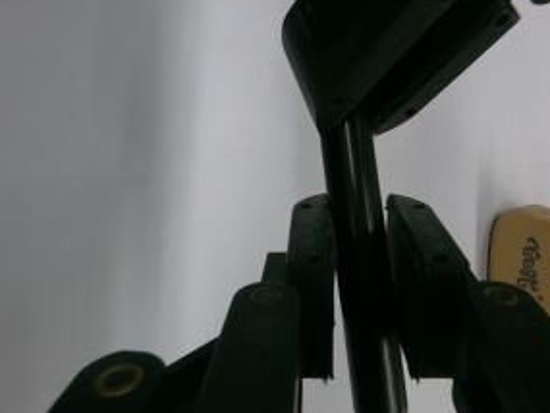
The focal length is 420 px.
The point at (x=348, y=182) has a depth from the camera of 8.1 centimetres.
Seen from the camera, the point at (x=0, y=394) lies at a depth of 14.4 centimetres.
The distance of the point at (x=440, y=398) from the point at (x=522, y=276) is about 9.2 centimetres.
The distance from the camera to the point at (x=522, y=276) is 25.2 centimetres.
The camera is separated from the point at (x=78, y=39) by 15.8 centimetres.
